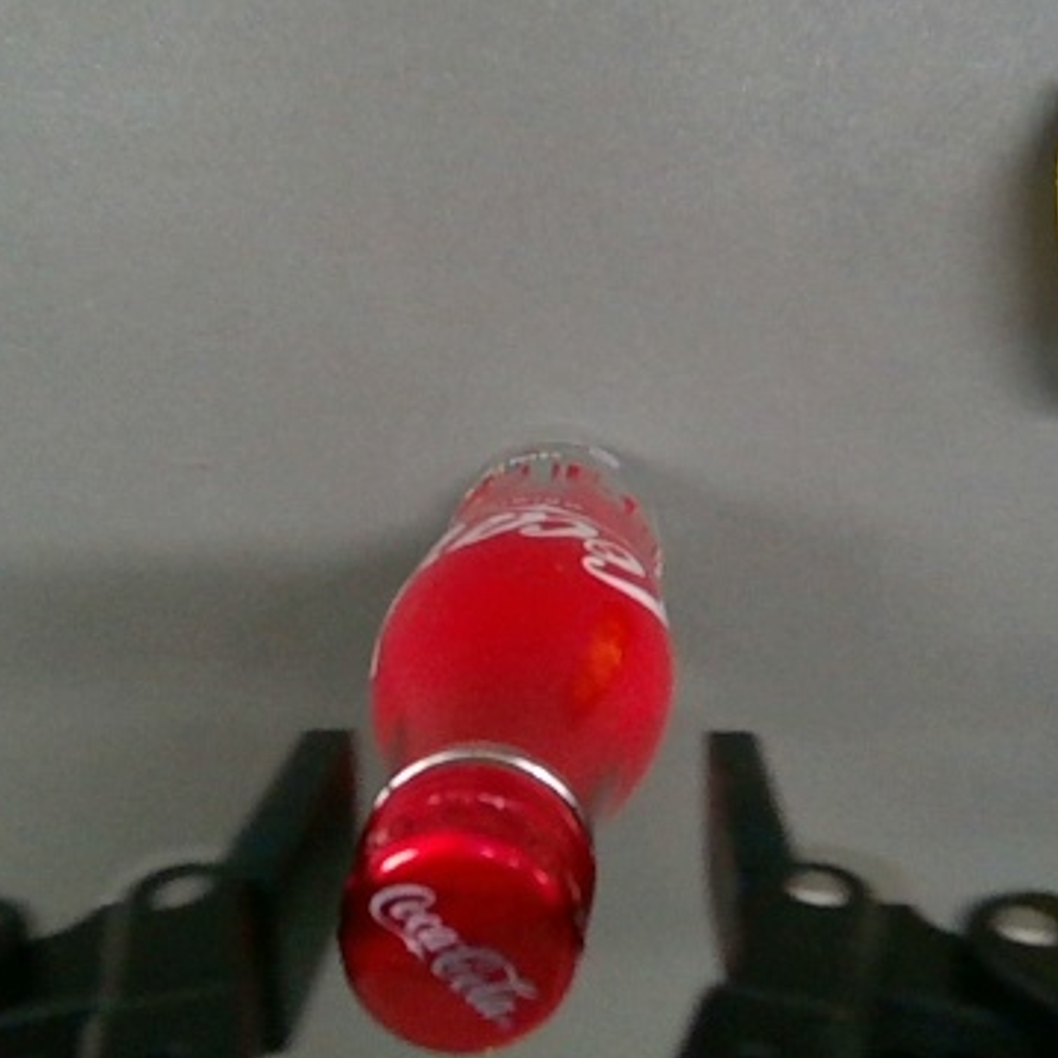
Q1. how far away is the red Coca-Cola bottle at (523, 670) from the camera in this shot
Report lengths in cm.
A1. approximately 16.1cm

